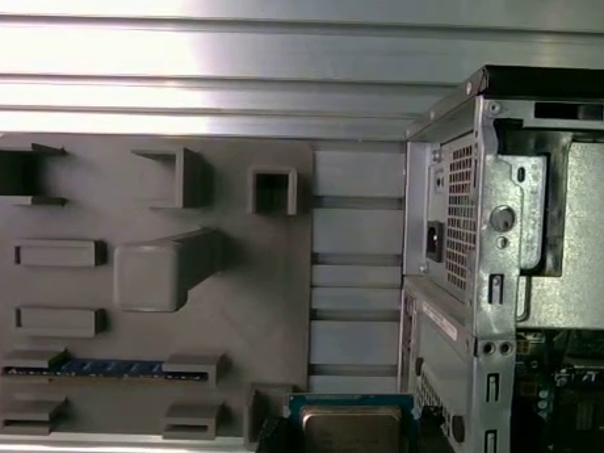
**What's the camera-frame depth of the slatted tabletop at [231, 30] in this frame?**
Roughly 14.2 inches

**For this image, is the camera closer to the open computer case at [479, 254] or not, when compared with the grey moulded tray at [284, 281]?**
Yes

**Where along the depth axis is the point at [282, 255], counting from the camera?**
Roughly 14.2 inches

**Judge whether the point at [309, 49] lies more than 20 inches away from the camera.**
No

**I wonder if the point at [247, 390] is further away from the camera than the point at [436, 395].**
Yes

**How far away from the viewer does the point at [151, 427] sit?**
Roughly 14.5 inches

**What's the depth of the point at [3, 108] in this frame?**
Roughly 14.5 inches

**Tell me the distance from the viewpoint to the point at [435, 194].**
Roughly 13.1 inches

